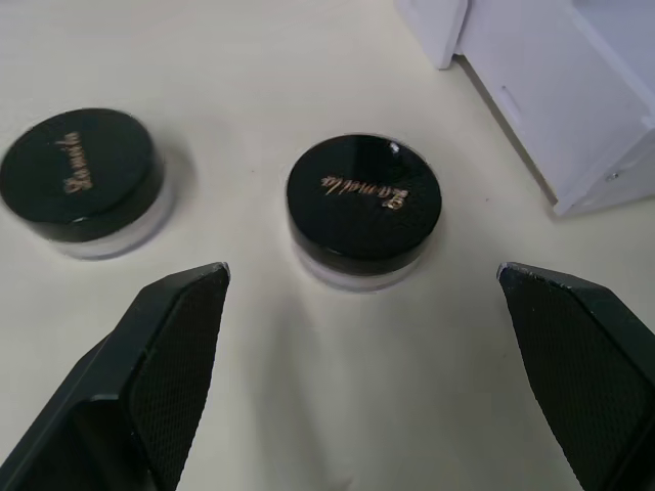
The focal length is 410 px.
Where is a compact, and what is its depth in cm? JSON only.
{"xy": [362, 194], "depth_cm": 13.1}
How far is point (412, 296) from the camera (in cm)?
14.0
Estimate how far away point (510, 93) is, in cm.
16.5
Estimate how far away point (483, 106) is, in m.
0.19
